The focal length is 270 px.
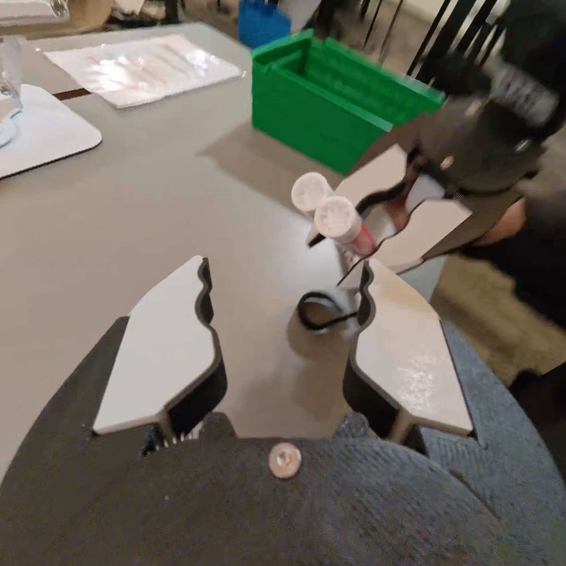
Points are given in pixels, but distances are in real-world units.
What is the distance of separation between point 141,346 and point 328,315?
240mm

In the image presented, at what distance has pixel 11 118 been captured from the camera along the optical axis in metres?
0.343

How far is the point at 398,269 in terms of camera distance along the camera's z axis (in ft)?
0.570

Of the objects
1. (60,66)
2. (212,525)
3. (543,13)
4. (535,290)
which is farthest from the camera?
(60,66)

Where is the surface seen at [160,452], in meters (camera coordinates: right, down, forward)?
(-0.023, 0.032, 0.052)

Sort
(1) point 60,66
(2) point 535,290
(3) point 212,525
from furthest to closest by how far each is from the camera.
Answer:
(1) point 60,66, (2) point 535,290, (3) point 212,525

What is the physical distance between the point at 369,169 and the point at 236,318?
181mm

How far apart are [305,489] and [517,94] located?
0.218 m

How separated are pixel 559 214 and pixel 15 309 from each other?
0.484 meters

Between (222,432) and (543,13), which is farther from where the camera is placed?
(543,13)

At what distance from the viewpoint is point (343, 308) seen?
311 millimetres

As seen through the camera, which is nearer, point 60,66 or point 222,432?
point 222,432

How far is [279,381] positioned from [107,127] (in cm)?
41.6

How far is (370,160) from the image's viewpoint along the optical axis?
0.192m

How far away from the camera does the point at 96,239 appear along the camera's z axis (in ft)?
0.936

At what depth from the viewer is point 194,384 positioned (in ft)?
0.225

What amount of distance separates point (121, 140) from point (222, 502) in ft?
1.497

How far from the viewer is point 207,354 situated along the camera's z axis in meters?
0.077

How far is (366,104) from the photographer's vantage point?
518mm

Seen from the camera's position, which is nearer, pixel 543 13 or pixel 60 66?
pixel 543 13

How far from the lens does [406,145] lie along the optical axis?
0.613 ft

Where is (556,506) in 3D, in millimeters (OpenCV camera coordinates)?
(49, 40, 47)

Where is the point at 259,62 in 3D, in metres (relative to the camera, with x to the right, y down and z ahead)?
(-0.036, -0.334, 0.400)
